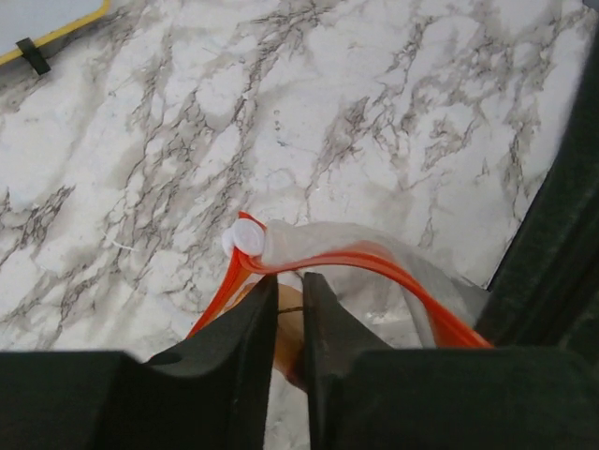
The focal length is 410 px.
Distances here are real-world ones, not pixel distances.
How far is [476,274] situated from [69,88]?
444 mm

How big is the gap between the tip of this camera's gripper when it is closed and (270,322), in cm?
3.5

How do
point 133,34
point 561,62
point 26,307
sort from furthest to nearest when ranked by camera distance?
point 561,62
point 133,34
point 26,307

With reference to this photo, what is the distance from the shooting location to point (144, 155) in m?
0.397

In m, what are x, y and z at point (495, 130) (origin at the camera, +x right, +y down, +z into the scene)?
(0.216, -0.103, 0.439)

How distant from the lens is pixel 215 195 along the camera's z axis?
1.284 feet

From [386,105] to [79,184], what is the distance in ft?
1.043

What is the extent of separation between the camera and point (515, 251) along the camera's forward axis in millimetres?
60

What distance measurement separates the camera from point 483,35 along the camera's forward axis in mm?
477

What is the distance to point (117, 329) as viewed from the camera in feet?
1.145

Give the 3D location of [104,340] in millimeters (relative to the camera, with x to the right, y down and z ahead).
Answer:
(-166, 98, 346)

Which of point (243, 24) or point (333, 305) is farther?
point (243, 24)

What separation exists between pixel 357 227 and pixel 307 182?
67mm

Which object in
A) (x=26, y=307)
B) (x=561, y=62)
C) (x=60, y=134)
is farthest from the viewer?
(x=561, y=62)

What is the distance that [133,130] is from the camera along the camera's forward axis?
40.3cm

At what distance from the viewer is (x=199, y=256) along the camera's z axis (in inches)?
14.69

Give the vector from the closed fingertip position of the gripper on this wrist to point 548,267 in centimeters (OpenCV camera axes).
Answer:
(3.8, -1.4, -9.3)

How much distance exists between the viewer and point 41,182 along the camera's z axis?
38.1cm

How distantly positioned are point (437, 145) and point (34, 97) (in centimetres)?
41.1

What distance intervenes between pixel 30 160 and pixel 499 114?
485 millimetres

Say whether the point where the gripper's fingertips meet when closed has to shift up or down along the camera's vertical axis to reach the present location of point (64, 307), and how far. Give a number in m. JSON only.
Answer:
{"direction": "down", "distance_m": 0.050}

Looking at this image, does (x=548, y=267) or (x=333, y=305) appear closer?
(x=548, y=267)

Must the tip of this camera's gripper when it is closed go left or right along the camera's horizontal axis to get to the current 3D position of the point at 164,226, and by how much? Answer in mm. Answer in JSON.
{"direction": "left", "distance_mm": 122}

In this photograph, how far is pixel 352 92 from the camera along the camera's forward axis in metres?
0.438

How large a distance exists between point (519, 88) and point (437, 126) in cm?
11.9

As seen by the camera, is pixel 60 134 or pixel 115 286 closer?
pixel 115 286

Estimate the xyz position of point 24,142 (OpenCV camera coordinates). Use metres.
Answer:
(-0.261, -0.078, 0.391)
